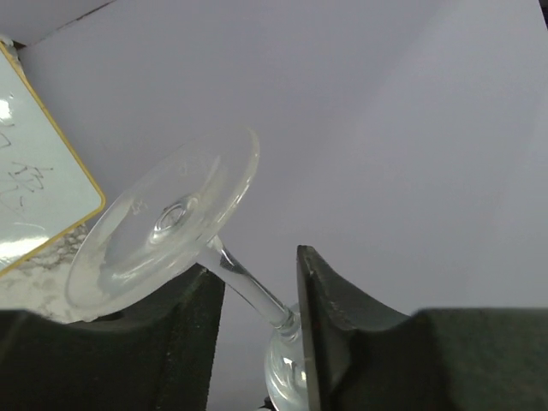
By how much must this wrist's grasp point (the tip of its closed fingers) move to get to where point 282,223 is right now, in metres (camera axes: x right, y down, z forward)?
(0.017, 0.008, 0.543)

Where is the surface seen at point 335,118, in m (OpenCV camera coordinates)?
(0.112, -0.177, 0.648)

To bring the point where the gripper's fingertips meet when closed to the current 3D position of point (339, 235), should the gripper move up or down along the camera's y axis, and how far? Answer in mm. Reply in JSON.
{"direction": "down", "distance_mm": 34}

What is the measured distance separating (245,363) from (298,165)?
0.45m

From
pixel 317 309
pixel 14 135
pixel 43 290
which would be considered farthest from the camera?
pixel 43 290

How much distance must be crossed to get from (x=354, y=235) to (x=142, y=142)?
1.591 ft

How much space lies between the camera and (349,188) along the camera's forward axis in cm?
66.2

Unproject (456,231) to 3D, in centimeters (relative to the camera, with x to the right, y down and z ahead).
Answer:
(34.6, 4.2, 64.3)

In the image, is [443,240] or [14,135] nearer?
[14,135]

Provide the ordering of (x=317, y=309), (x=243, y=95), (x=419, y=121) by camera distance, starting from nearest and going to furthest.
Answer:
(x=317, y=309)
(x=419, y=121)
(x=243, y=95)

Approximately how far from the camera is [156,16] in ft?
2.21

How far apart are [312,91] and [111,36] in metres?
0.43

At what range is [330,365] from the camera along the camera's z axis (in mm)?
63

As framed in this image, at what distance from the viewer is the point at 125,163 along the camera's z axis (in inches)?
28.56

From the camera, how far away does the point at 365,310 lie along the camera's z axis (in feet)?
0.25

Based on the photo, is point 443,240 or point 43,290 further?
point 443,240

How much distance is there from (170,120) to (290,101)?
0.831ft

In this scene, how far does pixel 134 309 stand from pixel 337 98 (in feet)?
2.06

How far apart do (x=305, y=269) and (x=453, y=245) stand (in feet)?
2.07

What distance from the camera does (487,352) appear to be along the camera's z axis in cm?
3.2

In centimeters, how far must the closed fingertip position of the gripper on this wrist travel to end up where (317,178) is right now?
53.4

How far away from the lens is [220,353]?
74.6 centimetres

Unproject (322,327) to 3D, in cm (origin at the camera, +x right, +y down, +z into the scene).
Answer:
(1.0, 2.6, 7.5)

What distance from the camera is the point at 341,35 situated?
24.64 inches

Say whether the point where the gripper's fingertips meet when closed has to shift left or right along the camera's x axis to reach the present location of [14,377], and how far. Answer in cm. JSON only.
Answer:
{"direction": "left", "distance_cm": 1.9}

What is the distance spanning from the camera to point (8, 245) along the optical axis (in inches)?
18.23
